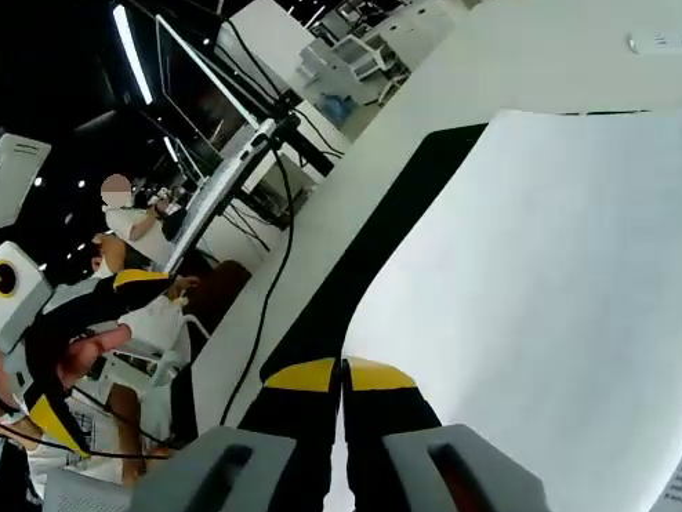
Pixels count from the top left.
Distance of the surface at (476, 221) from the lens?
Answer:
The depth is 18.1 cm.
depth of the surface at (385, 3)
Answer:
Looks like 333.9 cm.
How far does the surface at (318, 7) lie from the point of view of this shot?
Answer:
It's 373.2 cm away.
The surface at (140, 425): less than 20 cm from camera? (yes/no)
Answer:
No
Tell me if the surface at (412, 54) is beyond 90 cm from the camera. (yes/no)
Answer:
Yes
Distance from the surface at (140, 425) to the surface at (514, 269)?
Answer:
Roughly 85.3 cm.
